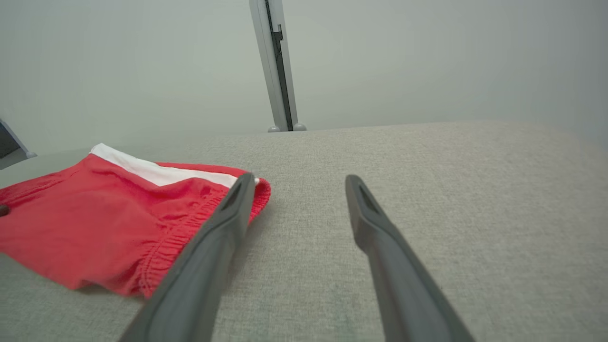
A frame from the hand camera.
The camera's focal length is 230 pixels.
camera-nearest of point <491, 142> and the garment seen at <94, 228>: The garment seen at <94, 228>.
